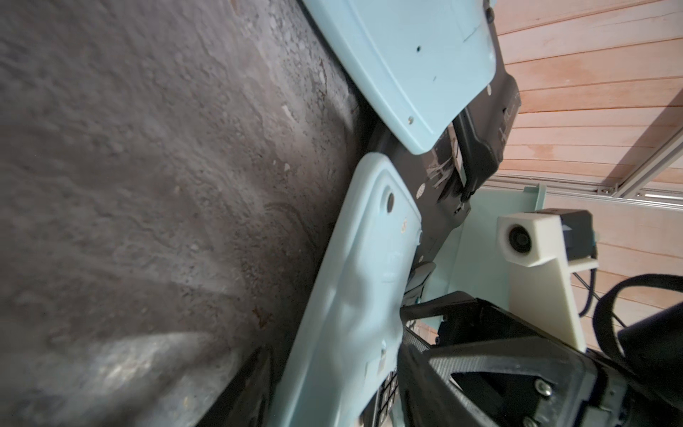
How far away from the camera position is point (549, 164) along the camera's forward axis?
0.69 meters

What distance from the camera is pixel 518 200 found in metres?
0.38

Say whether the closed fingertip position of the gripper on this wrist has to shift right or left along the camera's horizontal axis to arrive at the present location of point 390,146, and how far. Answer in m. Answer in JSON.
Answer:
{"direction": "right", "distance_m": 0.029}

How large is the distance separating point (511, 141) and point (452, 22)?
71.4cm

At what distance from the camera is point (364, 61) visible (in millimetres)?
97

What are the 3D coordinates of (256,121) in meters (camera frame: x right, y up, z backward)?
(-0.029, 0.034, -0.088)

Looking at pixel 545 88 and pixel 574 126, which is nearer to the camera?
pixel 545 88

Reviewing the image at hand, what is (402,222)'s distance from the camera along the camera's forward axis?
0.428ft

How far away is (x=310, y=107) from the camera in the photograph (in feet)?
0.36

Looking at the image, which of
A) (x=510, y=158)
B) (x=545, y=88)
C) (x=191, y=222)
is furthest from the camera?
(x=510, y=158)

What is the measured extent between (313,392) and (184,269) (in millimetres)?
59

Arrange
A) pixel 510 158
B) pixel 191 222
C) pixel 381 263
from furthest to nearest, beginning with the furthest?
pixel 510 158
pixel 381 263
pixel 191 222

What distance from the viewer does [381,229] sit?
4.14 inches

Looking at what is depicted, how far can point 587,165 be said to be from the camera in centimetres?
64.4

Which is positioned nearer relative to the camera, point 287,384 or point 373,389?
point 287,384

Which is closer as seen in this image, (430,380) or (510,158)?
(430,380)

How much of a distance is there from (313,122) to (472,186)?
0.18 m

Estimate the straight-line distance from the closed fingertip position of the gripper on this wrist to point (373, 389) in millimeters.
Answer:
59

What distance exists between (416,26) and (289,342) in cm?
15.1

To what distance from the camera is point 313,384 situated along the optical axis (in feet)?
0.28

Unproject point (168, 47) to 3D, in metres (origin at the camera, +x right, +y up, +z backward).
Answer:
(-0.044, 0.042, -0.063)

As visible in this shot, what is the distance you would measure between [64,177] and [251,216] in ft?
0.16

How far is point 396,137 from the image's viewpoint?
123mm

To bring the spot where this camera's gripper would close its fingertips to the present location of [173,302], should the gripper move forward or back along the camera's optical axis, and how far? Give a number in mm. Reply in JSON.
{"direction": "back", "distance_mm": 20}

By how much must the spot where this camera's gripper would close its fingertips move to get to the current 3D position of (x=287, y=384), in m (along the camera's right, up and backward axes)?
(-0.017, -0.004, 0.011)

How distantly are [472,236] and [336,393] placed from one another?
35.0cm

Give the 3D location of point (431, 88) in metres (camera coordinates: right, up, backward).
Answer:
(0.045, 0.057, -0.112)
